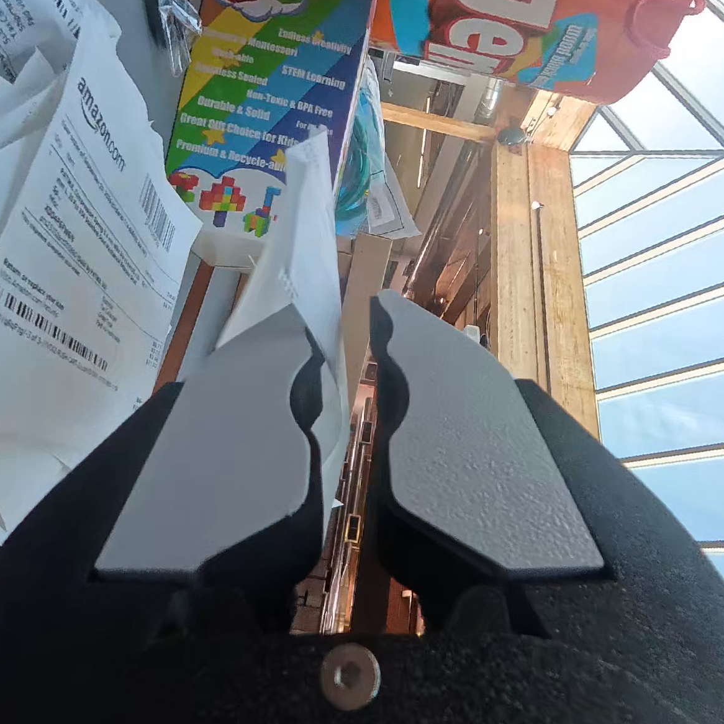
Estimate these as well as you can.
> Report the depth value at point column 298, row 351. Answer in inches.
Around 4.1 inches.
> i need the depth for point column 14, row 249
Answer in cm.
Around 10.6 centimeters.
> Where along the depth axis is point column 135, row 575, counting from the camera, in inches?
Around 2.5 inches.
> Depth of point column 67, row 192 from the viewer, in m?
Around 0.121 meters.
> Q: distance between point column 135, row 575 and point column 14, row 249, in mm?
Around 81 millimeters.
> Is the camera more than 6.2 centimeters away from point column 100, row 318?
Yep.
